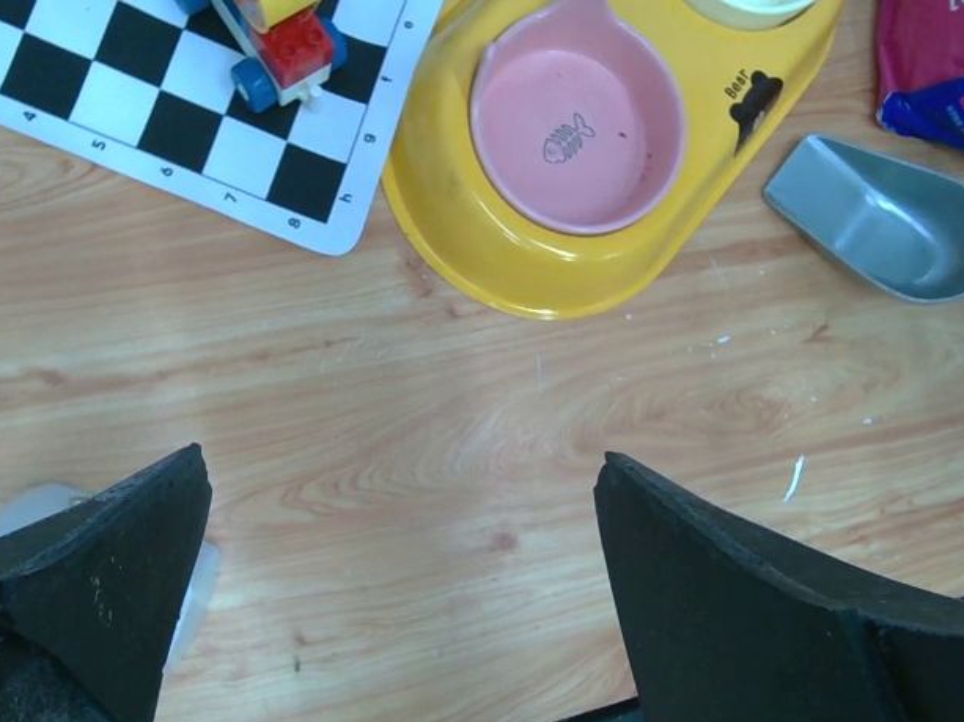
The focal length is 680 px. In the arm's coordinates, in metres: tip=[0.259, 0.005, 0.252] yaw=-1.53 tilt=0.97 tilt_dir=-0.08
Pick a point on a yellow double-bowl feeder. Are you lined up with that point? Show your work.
Yellow double-bowl feeder: at (596, 109)
Where the gripper would land, going straight down: (325, 441)
Offset right in the picture: about 0.156 m
Offset up in the picture: about 0.203 m
Picture right, in the arm's axes = (cos(yaw), sin(yaw)) = (cos(-1.53), sin(-1.53)) = (0.041, -0.999)
Picture up, in the arm's axes = (-sin(yaw), cos(yaw)) = (0.999, 0.041)
Move = offset right * picture right + offset up * picture up = 0.156 * (0.041, -0.999) + 0.203 * (0.999, 0.041) = (0.209, -0.148) m
New position = tip + move = (0.259, 0.005) + (0.209, -0.148) = (0.468, -0.143) m
Distance to move = sqrt(0.209^2 + (-0.148)^2) = 0.256 m
Lined up (within 0.02 m)? 0.256 >= 0.02, so no
